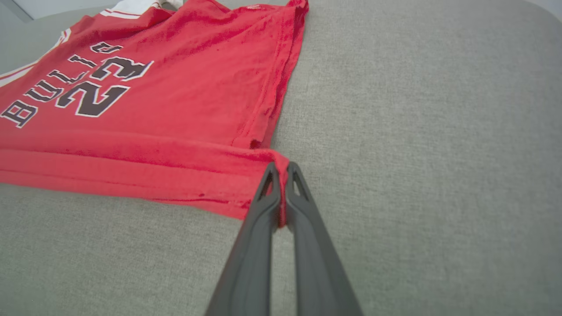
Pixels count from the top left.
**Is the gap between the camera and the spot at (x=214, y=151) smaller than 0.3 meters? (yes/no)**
Yes.

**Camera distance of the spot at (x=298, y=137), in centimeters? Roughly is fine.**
19 centimeters.

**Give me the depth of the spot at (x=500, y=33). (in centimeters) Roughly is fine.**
24 centimeters.

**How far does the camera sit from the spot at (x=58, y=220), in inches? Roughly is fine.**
7 inches.

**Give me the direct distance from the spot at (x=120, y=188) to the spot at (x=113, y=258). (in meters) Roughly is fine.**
0.06 meters.

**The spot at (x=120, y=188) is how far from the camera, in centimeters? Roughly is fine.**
18 centimeters.

